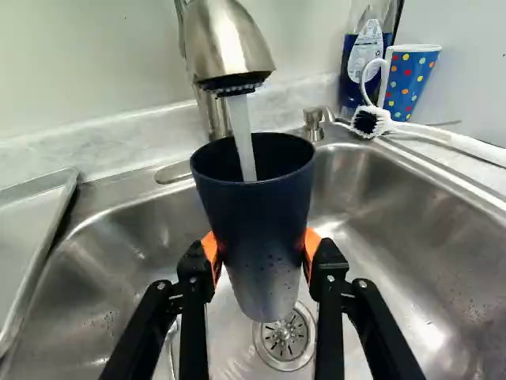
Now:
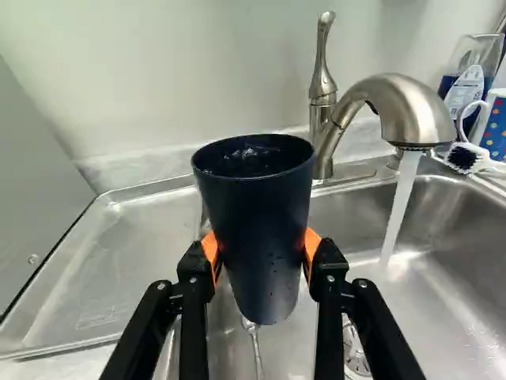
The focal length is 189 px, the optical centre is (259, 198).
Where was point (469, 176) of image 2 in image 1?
[374, 140]
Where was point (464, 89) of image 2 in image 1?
[365, 48]
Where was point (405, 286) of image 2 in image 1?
hidden
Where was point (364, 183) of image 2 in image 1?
hidden
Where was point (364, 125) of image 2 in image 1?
[271, 95]
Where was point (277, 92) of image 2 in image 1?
[156, 55]
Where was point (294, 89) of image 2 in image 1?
[178, 51]
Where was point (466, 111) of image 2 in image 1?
[368, 72]
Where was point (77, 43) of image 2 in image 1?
out of view
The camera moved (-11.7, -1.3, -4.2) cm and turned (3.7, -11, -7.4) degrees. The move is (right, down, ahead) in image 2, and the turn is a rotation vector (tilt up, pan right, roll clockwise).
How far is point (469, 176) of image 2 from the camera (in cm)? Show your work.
In image 1: (374, 140)
Lens distortion: too large to triangulate
Depth: about 36.8 cm
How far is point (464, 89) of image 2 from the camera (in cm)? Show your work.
In image 1: (365, 48)
Lens distortion: too large to triangulate
Depth: about 37.6 cm
